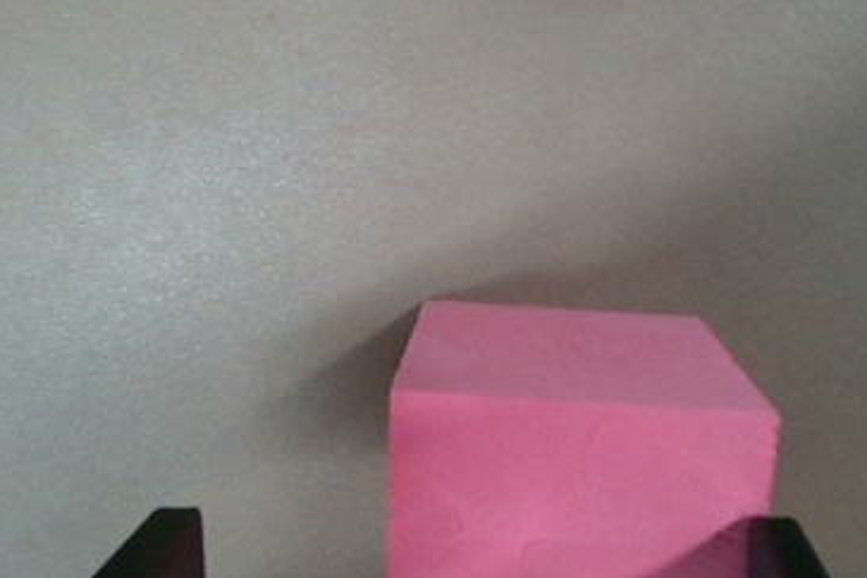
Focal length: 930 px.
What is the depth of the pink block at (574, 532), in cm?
14.4
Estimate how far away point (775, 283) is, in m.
0.199
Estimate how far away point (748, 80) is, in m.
0.193
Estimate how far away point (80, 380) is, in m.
0.201
